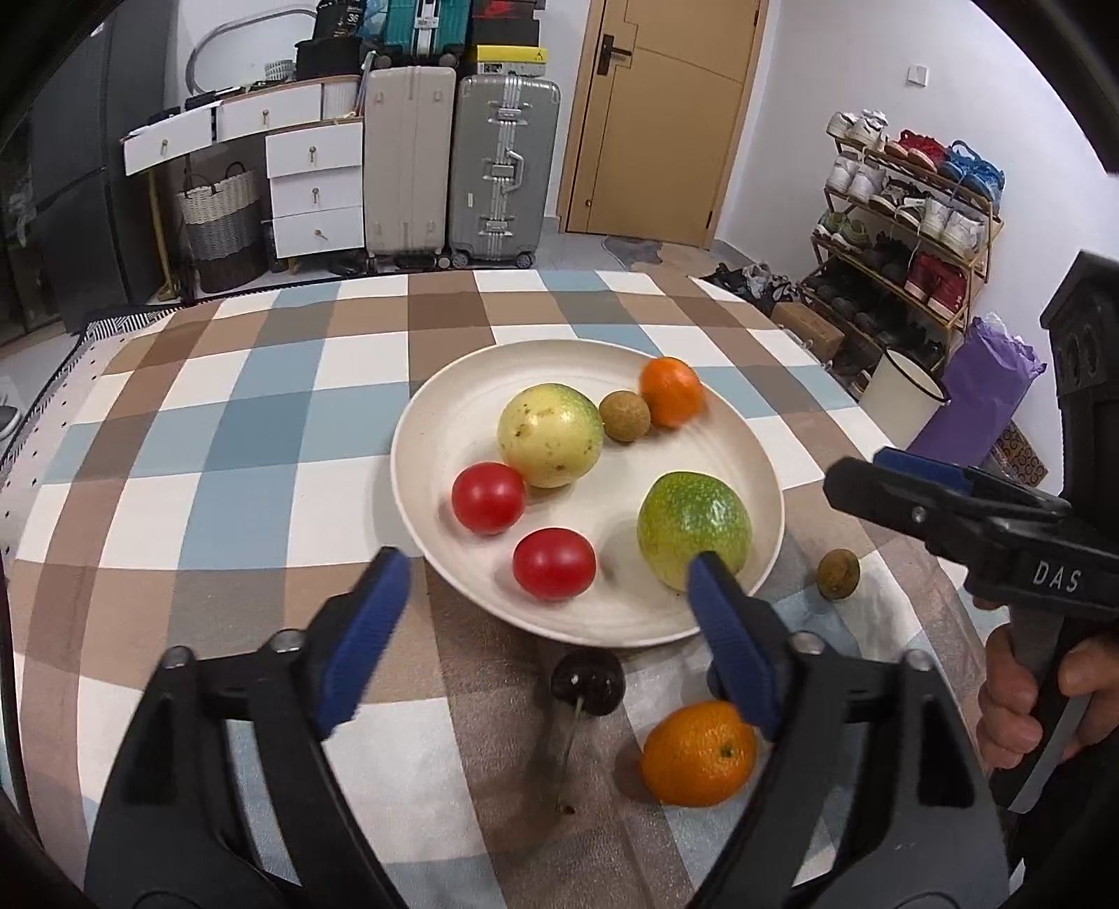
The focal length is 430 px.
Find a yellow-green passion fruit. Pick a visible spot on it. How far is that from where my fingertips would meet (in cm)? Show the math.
Where the fingertips would meet: at (546, 550), depth ≈ 13.1 cm
Yellow-green passion fruit: at (550, 445), depth ≈ 18.1 cm
Ahead = object depth - fingertip depth = 18.1 - 13.1 = 5.0 cm
Right of the fingertips ≈ 0.1 cm
Down from the fingertips ≈ -3.2 cm
Distance = √(ahead² + right² + down²) = √(5.0² + 0.1² + (-3.2)²) = 5.9 cm
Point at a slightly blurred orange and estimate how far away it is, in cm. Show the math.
Location: (672, 392)
Opposite edges: (659, 358), (686, 424)
Span in pixels = √((686 - 659)² + (424 - 358)²) = 71 px
Actual span ≈ 4.1 cm
Depth = focal length × actual span / span in pixels = 430 × 4.1 / 71 = 24.8 cm
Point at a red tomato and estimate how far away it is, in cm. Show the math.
Location: (554, 563)
Opposite edges: (512, 565), (596, 565)
Span in pixels = 596 - 512 = 84 px
Actual span ≈ 3.3 cm
Depth = focal length × actual span / span in pixels = 430 × 3.3 / 84 = 16.9 cm
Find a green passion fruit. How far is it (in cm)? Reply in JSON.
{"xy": [694, 528], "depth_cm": 15.3}
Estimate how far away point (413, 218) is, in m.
1.321
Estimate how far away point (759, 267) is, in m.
1.632
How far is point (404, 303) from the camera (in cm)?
34.3
